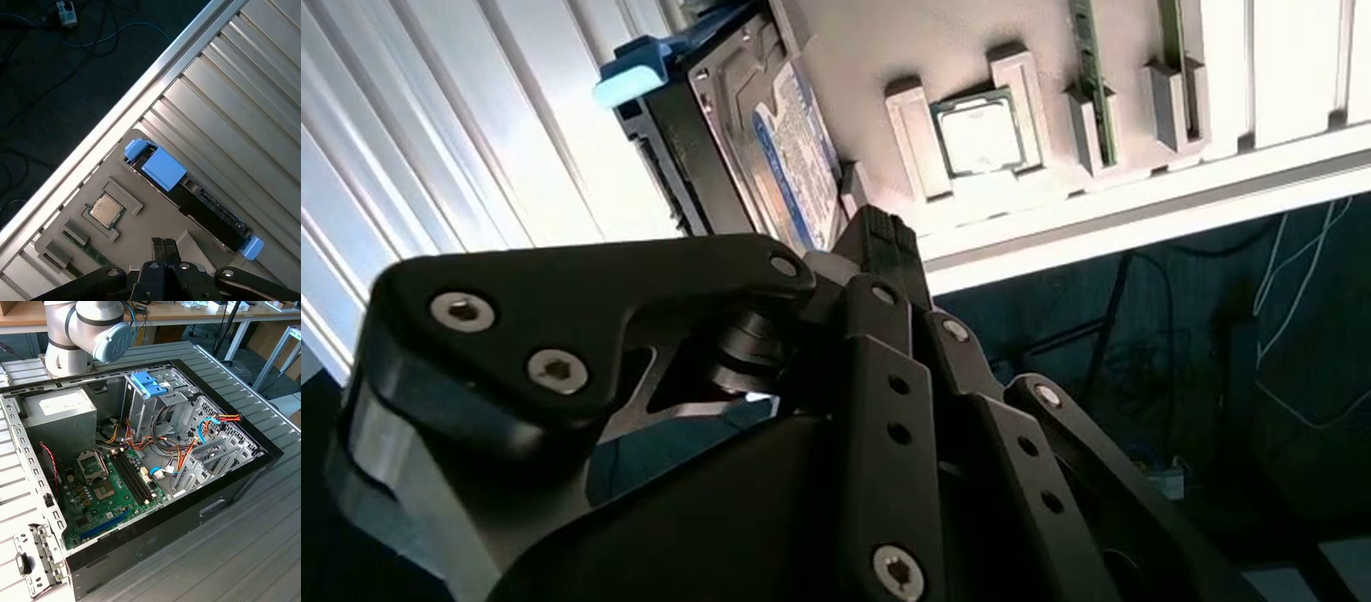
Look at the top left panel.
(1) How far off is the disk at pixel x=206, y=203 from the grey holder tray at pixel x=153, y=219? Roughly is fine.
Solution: ~16 centimetres
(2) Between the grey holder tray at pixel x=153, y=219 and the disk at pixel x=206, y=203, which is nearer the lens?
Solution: the disk
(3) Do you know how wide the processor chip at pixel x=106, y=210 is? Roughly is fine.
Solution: ~4 centimetres
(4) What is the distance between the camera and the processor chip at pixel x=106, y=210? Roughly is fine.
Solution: ~31 centimetres
